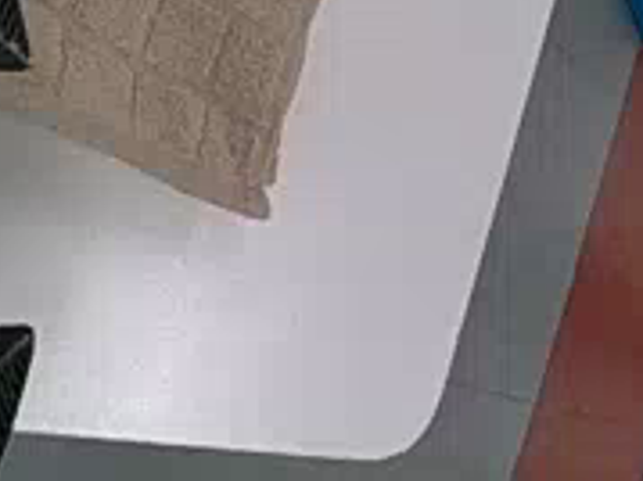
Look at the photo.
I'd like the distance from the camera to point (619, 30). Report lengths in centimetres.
202.6cm
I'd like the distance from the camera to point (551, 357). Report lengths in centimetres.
208.6cm
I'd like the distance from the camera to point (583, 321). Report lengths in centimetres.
217.3cm
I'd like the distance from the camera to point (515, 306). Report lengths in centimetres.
192.0cm
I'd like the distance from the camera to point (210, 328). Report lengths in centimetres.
30.6cm
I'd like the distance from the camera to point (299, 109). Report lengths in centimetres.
32.0cm
